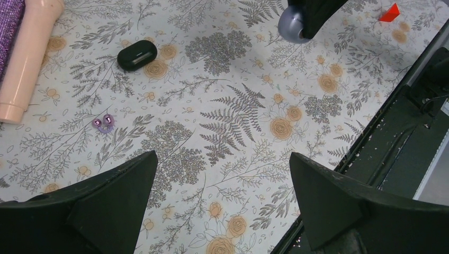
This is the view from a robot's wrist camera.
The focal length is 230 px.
When shrinking the frame from the left edge only, which survives the crop longest, the black oval pod or the purple glitter microphone seen at (13, 22)?
=> The black oval pod.
Which direction, left or right, would the black oval pod travel in this view if relocated farther from the gripper on the same side?
=> Left.
If the arm reached for the image centre instead of the pink microphone seen at (41, 20), which way would it need to shift to reach the pink microphone seen at (41, 20), left or right?
=> Left.
To centre the pink microphone seen at (41, 20) in a zoomed-in view, which direction should the view window pan, left or right?
=> Left.
